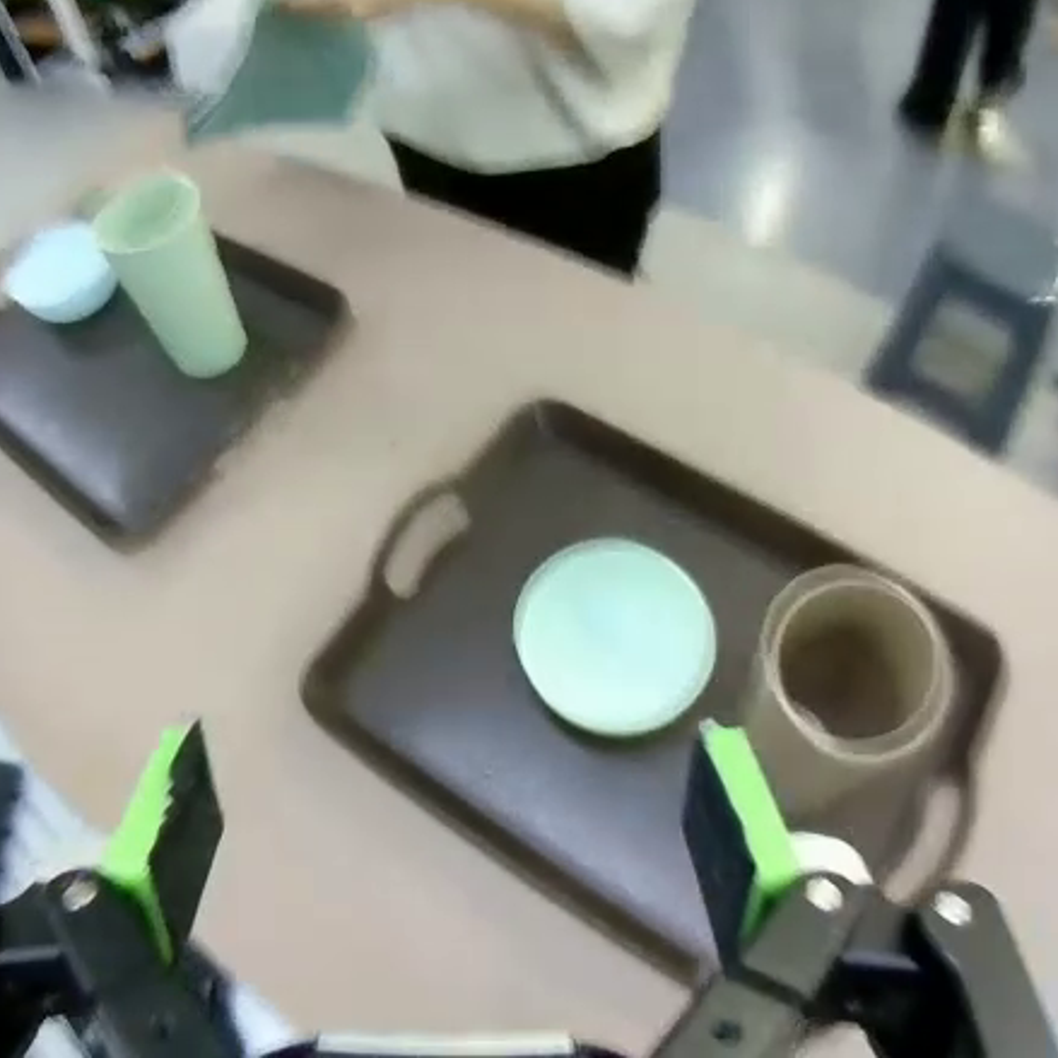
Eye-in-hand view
Can the hand, opened 20 cm, get around the mint green bowl? (Y/N) Y
Find the distance between the mint green bowl and the camera. 50.5 cm
